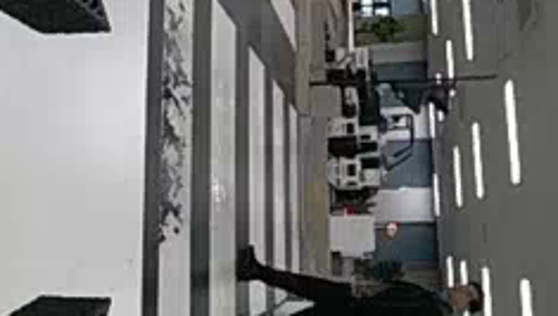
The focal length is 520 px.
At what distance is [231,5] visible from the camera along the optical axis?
390.2 cm

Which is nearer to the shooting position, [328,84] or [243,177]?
[243,177]

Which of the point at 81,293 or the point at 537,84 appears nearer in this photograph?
the point at 81,293

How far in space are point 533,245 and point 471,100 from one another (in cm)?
388.3

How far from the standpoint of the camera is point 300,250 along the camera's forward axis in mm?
6553

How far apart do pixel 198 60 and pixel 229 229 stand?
118.5 centimetres

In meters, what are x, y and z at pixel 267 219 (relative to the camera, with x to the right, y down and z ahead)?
(-0.106, 0.562, 4.700)

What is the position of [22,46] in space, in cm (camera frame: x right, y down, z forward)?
(-23.3, -10.2, 47.5)

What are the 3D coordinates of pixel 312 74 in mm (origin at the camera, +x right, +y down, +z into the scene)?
(454, -1130, 7026)

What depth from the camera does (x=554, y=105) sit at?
4.774 meters

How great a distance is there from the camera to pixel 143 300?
90.09 inches

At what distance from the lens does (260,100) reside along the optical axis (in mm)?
4701

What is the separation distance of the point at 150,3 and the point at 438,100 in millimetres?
4843

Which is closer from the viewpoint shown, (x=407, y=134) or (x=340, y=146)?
(x=340, y=146)

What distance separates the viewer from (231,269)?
11.783 ft

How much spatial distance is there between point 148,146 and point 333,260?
7.363 m

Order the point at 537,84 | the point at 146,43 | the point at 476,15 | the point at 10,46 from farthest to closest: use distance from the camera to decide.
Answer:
the point at 476,15 > the point at 537,84 > the point at 146,43 > the point at 10,46

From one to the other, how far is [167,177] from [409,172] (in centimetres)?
1138.3

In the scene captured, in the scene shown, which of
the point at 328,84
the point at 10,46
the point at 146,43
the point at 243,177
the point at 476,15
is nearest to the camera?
the point at 10,46

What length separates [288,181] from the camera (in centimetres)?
586.0

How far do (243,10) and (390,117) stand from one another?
8.212 m

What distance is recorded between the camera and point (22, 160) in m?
0.466

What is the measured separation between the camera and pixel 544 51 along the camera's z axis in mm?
4983
